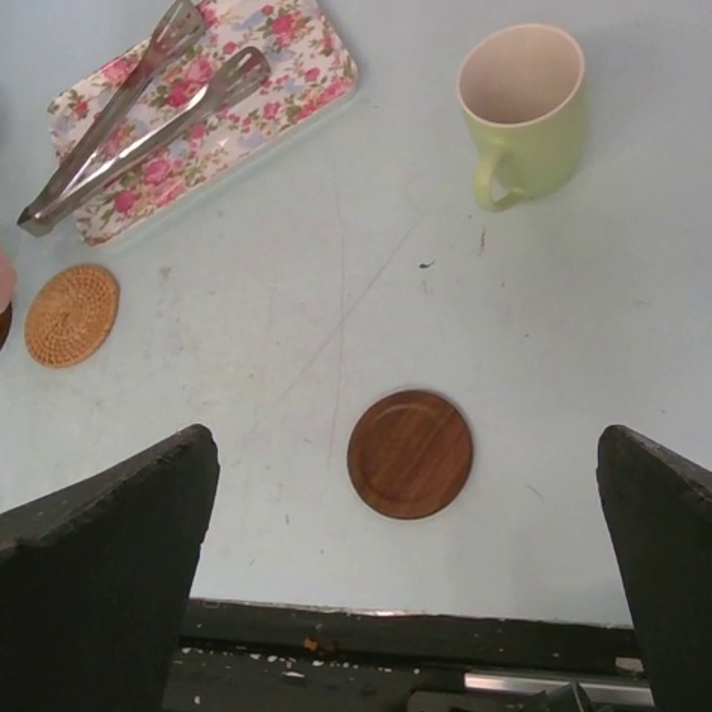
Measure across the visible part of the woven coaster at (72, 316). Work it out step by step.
Physical span ≈ 10.3 cm
Edge pixels: (39, 364), (104, 268)
Span in the image = √((104 − 39)² + (364 − 268)²) = 116 px
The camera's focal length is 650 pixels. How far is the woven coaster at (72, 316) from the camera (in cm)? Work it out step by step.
Depth = focal length × physical span / span in the image = 650 × 10.3 / 116 = 57.7 cm
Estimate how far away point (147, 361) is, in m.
0.545
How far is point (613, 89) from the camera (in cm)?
50.5
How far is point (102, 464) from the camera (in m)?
0.523
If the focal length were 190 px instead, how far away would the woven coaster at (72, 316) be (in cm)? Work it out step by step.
Depth = focal length × physical span / span in the image = 190 × 10.3 / 116 = 16.9 cm
